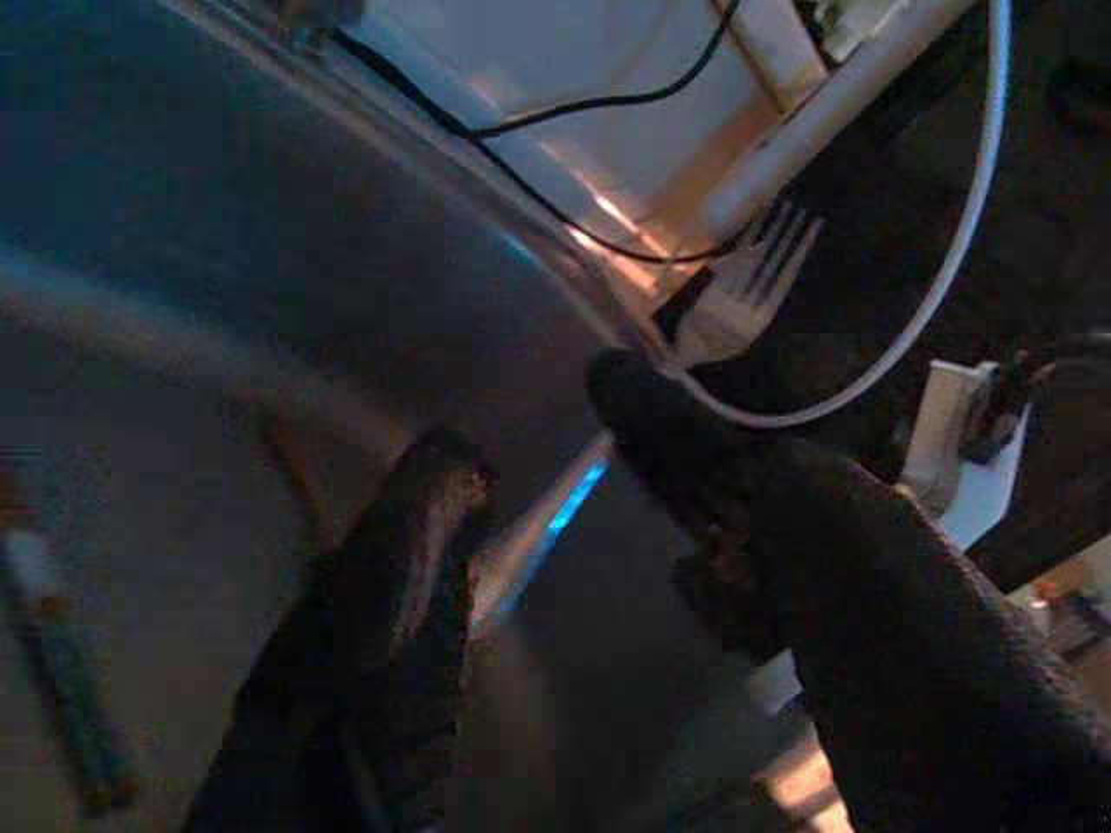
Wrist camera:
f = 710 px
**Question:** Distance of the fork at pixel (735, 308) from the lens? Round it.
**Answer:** 52cm

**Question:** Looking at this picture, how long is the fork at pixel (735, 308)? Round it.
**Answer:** 13cm

